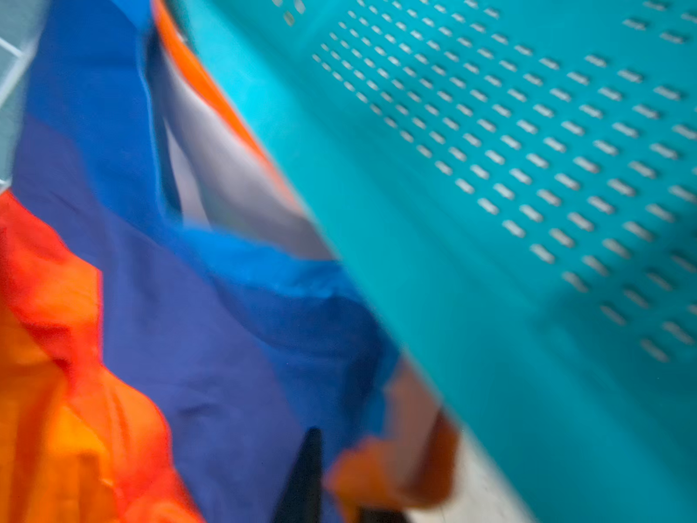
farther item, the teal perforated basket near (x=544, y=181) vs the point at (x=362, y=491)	teal perforated basket near (x=544, y=181)
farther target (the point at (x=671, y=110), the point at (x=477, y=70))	point at (x=477, y=70)
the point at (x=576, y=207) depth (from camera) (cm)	12.1
